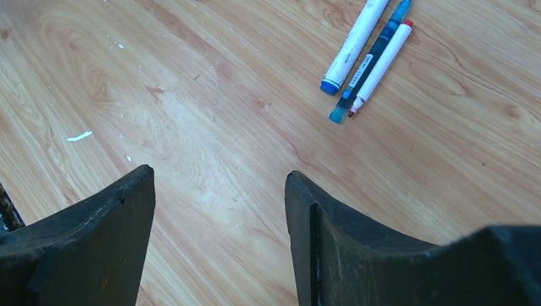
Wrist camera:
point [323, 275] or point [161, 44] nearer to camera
Point [323, 275].
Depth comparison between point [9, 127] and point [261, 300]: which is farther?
Point [9, 127].
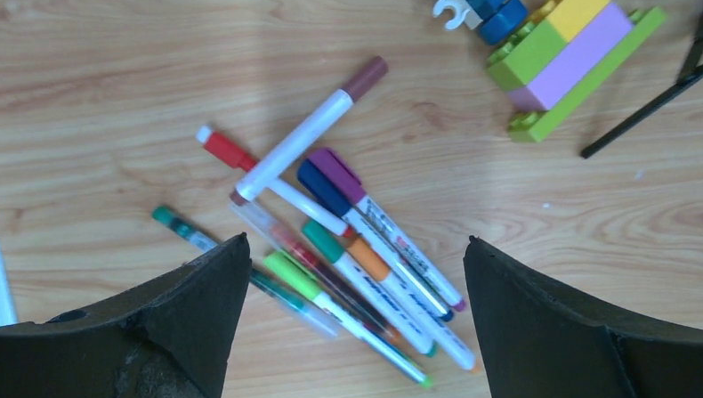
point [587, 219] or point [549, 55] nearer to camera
Point [549, 55].
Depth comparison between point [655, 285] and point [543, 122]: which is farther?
Point [655, 285].
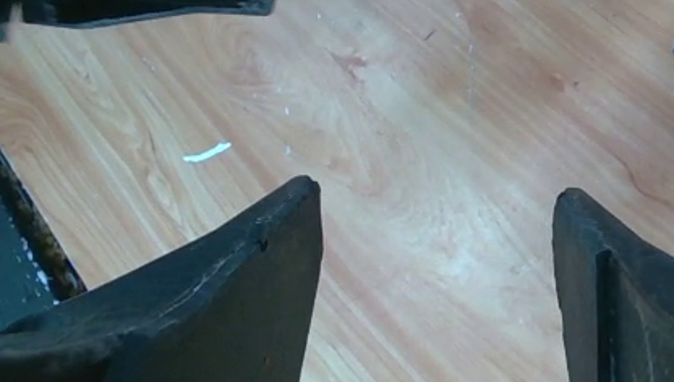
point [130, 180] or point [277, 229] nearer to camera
Point [277, 229].
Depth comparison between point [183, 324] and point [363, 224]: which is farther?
Point [363, 224].
